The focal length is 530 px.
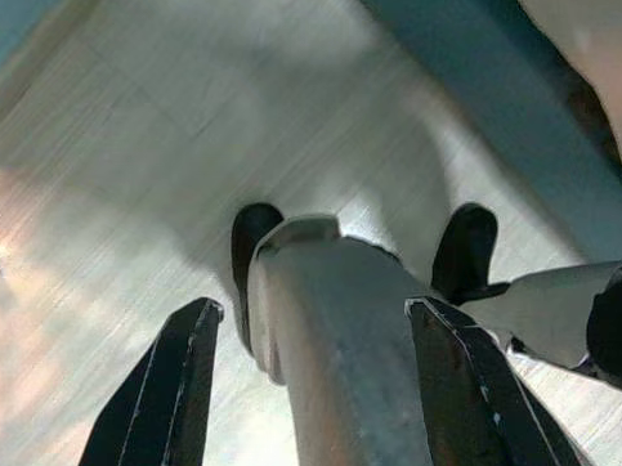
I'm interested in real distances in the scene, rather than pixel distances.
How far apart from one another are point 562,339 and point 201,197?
397 mm

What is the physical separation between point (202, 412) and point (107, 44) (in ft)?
1.893

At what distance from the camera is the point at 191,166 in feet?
1.986

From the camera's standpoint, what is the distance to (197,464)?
84 millimetres

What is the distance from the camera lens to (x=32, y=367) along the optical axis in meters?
0.598

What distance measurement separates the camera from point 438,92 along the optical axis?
2.065ft

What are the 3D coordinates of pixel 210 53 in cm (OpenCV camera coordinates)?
(-11.3, -20.2, 59.1)

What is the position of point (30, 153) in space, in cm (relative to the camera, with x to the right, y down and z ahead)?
(-31.2, -8.8, 57.1)

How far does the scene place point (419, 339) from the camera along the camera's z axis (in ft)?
0.367

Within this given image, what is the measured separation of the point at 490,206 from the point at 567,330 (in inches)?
10.61

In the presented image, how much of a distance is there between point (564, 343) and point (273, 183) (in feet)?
1.140

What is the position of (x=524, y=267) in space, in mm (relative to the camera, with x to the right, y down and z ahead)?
(271, 44, 682)

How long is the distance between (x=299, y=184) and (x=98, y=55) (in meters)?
0.266

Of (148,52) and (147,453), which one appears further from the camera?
(148,52)

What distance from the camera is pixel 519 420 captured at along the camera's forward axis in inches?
2.91

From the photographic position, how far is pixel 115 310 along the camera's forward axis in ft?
1.995

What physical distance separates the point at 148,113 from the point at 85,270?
0.640ft

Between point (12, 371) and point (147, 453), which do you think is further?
point (12, 371)

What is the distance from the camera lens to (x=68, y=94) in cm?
57.3

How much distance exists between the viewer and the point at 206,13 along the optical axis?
0.582 metres

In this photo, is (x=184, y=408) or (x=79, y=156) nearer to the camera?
(x=184, y=408)
